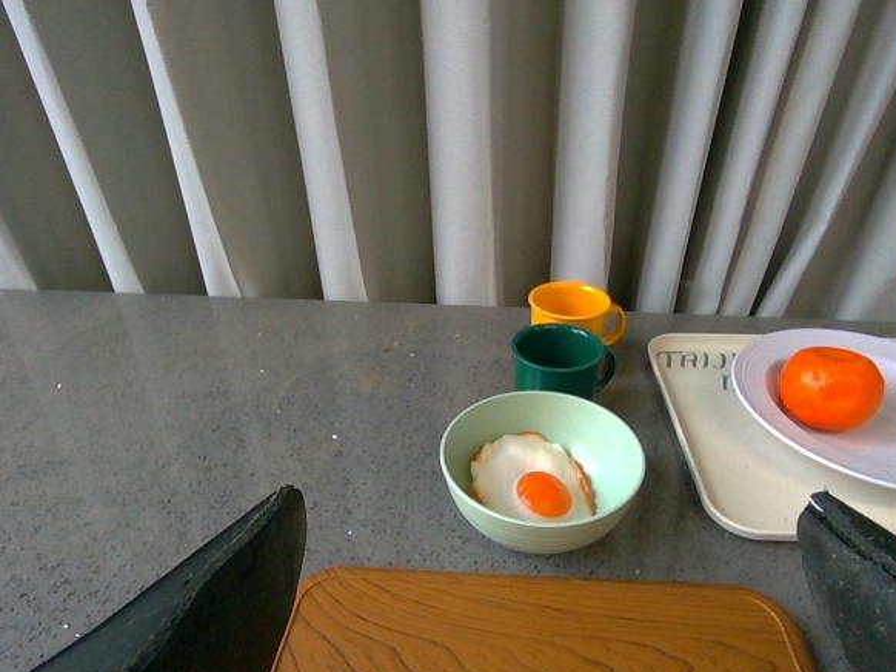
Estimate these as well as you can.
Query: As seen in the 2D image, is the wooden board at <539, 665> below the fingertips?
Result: Yes.
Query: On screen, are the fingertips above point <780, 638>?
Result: Yes.
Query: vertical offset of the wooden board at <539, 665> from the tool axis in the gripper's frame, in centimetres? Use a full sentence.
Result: For the arm to point straight at the wooden board at <539, 665>, its up/down shift in the gripper's own frame is 21.9 centimetres down.
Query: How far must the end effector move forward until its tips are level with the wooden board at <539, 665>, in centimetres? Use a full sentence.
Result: The along-axis distance from the fingertips to the wooden board at <539, 665> works out to 12.4 centimetres.
